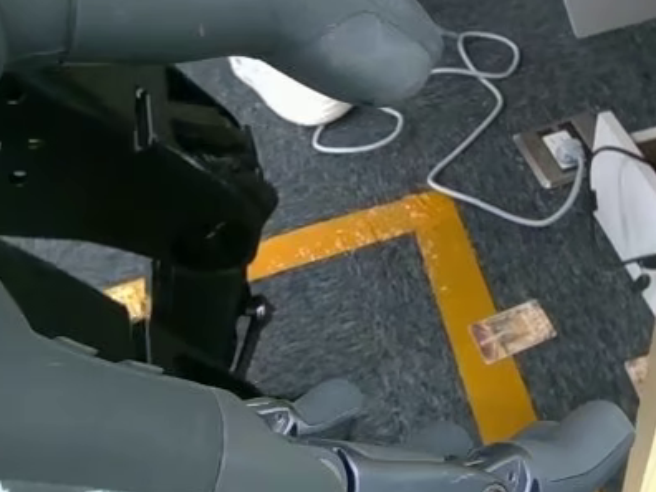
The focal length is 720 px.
What distance is the spot at column 158, row 294 from the camera at (cm)? Use a full sentence. From the lens, the spot at column 158, row 294 is about 50.0 centimeters away.
Which of these is closer to the viewer: the spot at column 567, row 285 or the spot at column 153, row 231? Use a full sentence. Of the spot at column 567, row 285 and the spot at column 153, row 231, nearest the camera position is the spot at column 153, row 231.
The spot at column 153, row 231 to the spot at column 121, row 189, how far (cm)? Use a full sentence. Measured point to point, the spot at column 153, row 231 and the spot at column 121, row 189 are 3.8 centimeters apart.
which one is more distant the spot at column 121, row 189 or the spot at column 517, row 2
Use a full sentence. For the spot at column 121, row 189 versus the spot at column 517, row 2, the deeper object is the spot at column 517, row 2.
